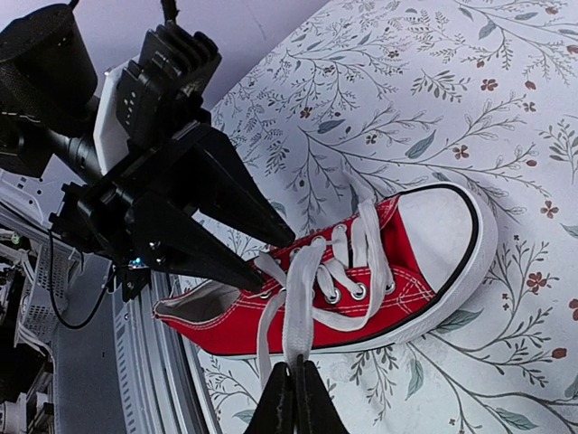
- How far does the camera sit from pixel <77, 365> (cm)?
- That's 45 centimeters.
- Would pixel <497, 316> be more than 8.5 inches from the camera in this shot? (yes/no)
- no
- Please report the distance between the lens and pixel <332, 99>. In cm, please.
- Depth: 33 centimeters.
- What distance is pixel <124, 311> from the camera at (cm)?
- That's 40 centimeters.
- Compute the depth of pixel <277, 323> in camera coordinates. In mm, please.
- Roughly 188 millimeters.
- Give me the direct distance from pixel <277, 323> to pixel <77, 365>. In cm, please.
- They're about 53 centimeters apart.
